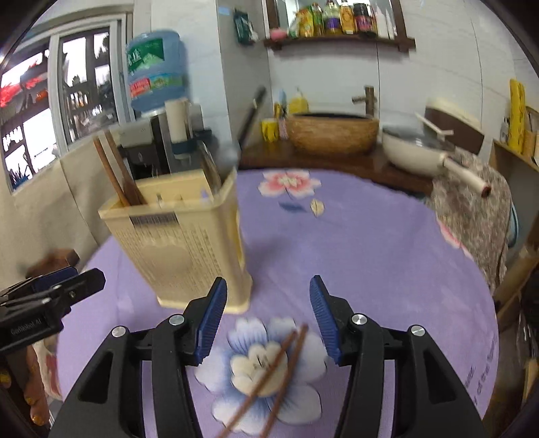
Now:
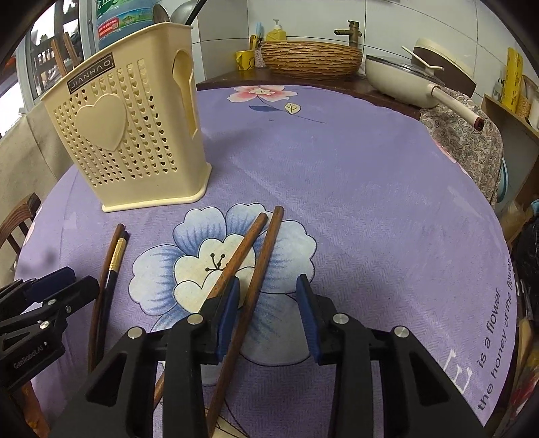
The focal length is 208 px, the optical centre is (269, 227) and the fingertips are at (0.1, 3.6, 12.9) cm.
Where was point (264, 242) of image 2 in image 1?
[294, 350]
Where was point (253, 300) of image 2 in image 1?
[285, 387]
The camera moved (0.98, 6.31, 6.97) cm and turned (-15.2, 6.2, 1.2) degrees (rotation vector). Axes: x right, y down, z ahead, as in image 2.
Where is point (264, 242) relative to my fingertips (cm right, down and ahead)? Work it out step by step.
Same point in image 1: (294, 350)
Lens distortion: too large to triangulate
Depth by eye ≈ 14.6 cm
Right of the camera = (x - centre x) · depth / focal length = (264 - 269) · 14.6 / 208 = -0.4 cm
Down from the camera = (y - centre y) · depth / focal length = (242 - 227) · 14.6 / 208 = 1.1 cm
From the fingertips = (right, down, depth) - fingertips = (-0.4, 1.1, 14.6) - (0.1, 3.6, 12.9) = (-0.5, -2.5, 1.7) cm
Would the fingertips close on that exact spot? no
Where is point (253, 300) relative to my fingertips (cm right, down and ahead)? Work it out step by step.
Same point in image 1: (285, 387)
Lens distortion: too large to triangulate
Depth by eye ≈ 12.1 cm
Right of the camera ≈ -1.0 cm
Down from the camera ≈ 4.5 cm
From the fingertips = (right, down, depth) - fingertips = (-1.0, 4.5, 12.1) - (0.1, 3.6, 12.9) = (-1.1, 0.9, -0.8) cm
Would the fingertips close on that exact spot? yes
